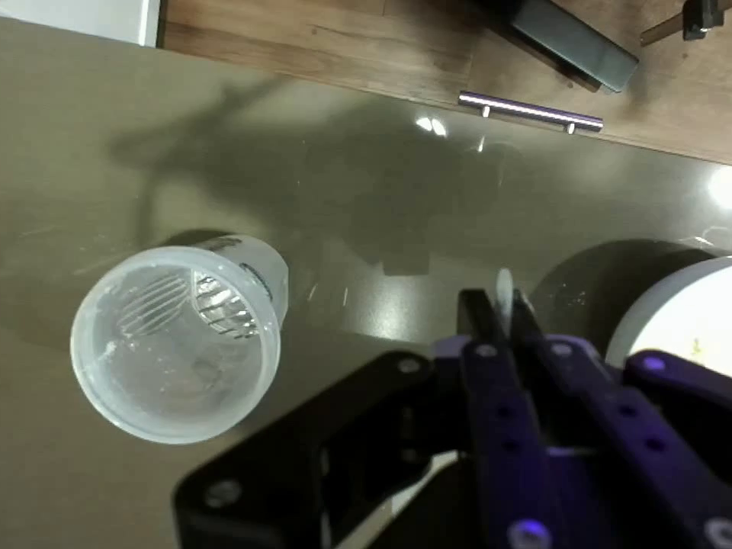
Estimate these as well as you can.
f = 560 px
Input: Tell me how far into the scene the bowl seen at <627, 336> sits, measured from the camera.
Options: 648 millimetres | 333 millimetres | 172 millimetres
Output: 333 millimetres
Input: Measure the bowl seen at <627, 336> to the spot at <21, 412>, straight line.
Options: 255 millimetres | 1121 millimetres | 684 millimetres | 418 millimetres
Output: 418 millimetres
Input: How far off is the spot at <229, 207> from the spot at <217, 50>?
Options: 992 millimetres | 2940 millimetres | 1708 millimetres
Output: 992 millimetres
